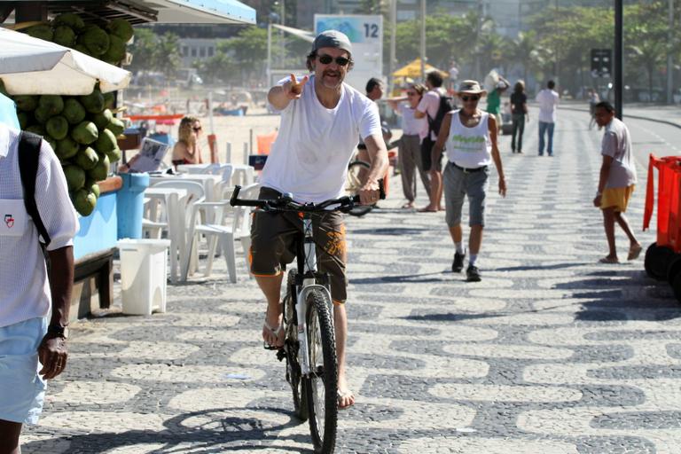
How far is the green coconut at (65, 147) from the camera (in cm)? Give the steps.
Edges: (56, 154), (77, 143)
Real size: about 15.6 cm
Apparent size = sqrt((77 - 56)^2 + (154 - 143)^2) = 24 px
Focal length: about 1690 px
Depth = focal length * real size / apparent size = 1690 * 15.6 / 24 = 1098.5 cm
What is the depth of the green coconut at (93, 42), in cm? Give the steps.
Edges: (77, 40), (109, 40)
Real size: about 22.9 cm
Apparent size = 109 - 77 = 32 px
Depth = focal length * real size / apparent size = 1690 * 22.9 / 32 = 1209.4 cm
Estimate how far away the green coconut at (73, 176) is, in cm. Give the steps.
Edges: (73, 164), (73, 192)
Real size: about 18.1 cm
Apparent size = 192 - 164 = 28 px
Depth = focal length * real size / apparent size = 1690 * 18.1 / 28 = 1092.5 cm
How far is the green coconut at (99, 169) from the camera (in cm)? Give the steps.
Edges: (108, 157), (91, 179)
Real size: about 18.8 cm
Apparent size = sqrt((108 - 91)^2 + (179 - 157)^2) = 28 px
Depth = focal length * real size / apparent size = 1690 * 18.8 / 28 = 1134.7 cm
